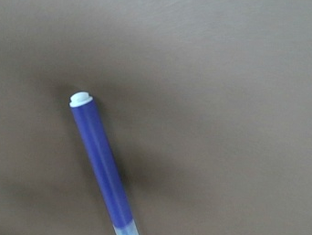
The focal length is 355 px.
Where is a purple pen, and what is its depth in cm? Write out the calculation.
Location: (105, 175)
Edges: (98, 184), (120, 177)
Span in the image = √((120 − 98)² + (184 − 177)²) = 23 px
Physical span ≈ 1.5 cm
Depth = focal length × physical span ÷ span in the image = 355 × 1.5 ÷ 23 = 23.2 cm
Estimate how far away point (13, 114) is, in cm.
23.5
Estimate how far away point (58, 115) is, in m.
0.234
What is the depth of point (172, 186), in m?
0.244
